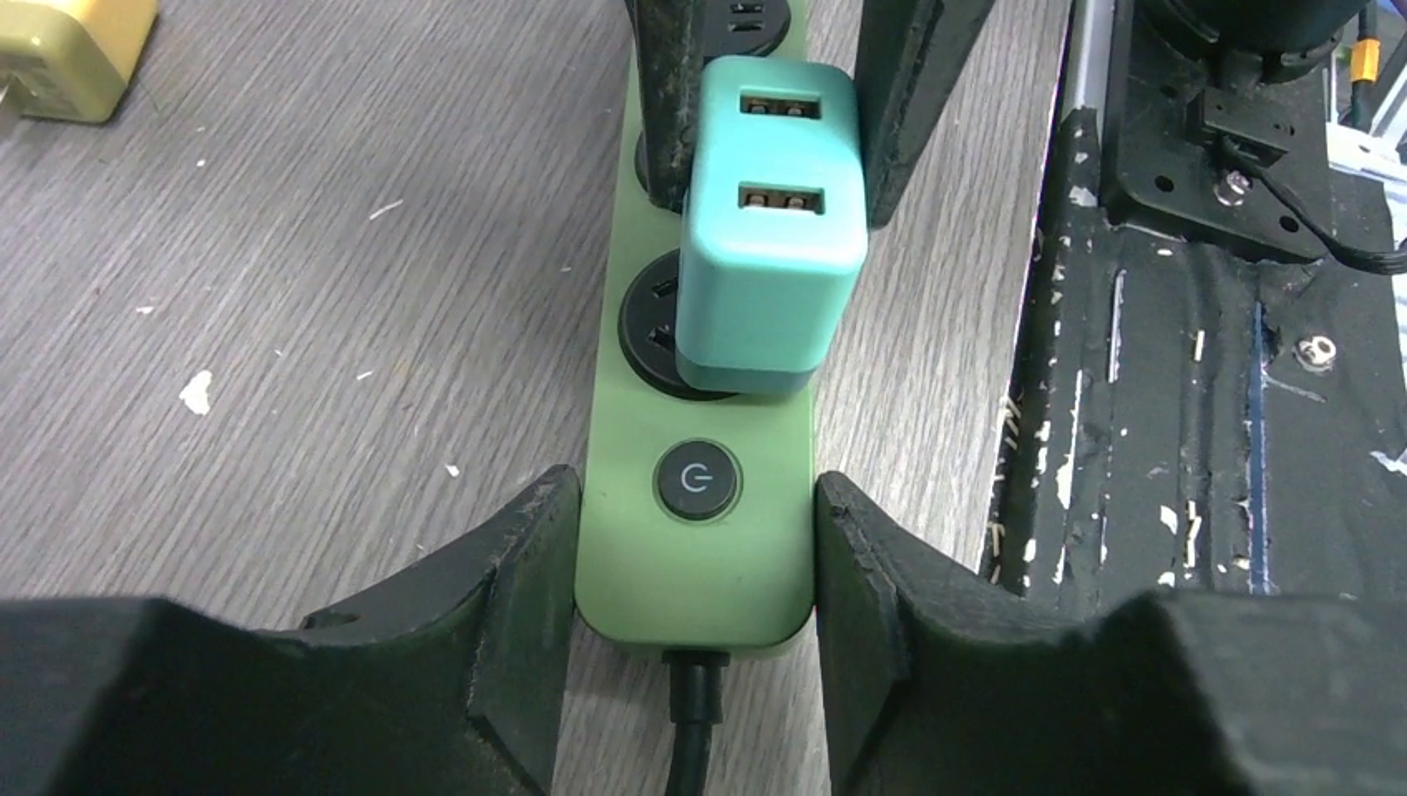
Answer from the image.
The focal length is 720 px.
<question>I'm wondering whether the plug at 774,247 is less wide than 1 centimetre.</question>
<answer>nope</answer>
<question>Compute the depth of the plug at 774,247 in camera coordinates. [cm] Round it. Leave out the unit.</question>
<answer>10</answer>
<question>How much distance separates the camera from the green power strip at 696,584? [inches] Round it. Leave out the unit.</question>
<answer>5</answer>
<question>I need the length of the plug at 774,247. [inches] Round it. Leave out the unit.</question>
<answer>2</answer>
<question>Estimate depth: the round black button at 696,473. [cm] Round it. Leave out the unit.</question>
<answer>14</answer>
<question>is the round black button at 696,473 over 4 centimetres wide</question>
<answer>nope</answer>
